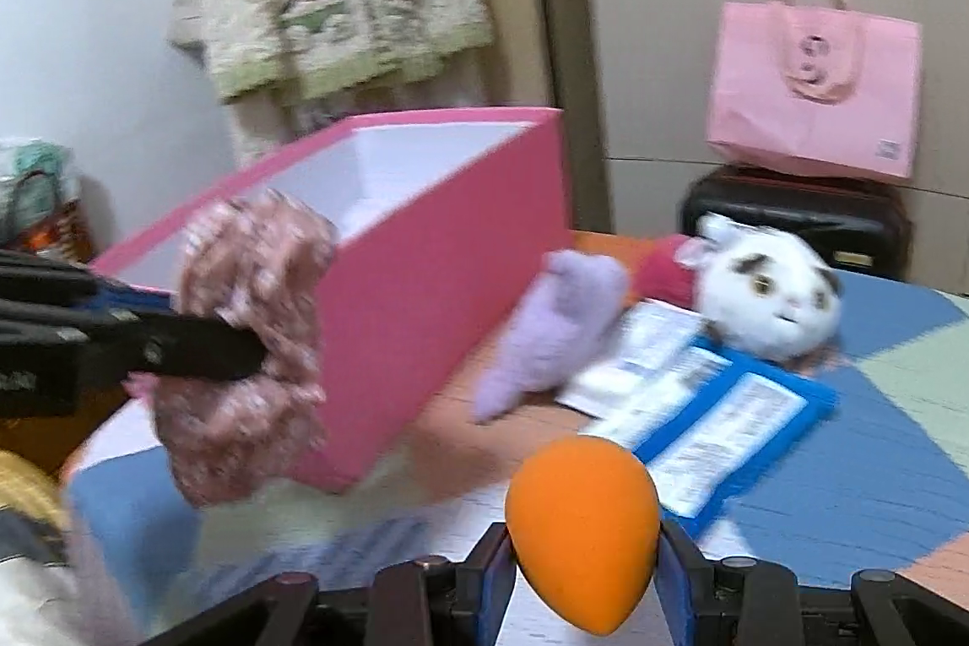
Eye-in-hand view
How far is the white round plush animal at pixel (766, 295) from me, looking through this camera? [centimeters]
30.1cm
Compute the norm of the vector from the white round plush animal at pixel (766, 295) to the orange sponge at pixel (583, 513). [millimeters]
205mm
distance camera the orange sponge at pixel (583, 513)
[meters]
0.134m
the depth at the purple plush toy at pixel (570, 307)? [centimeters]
29.6cm
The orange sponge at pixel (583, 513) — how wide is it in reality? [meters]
0.038m
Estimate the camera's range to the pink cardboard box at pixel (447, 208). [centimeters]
32.6cm
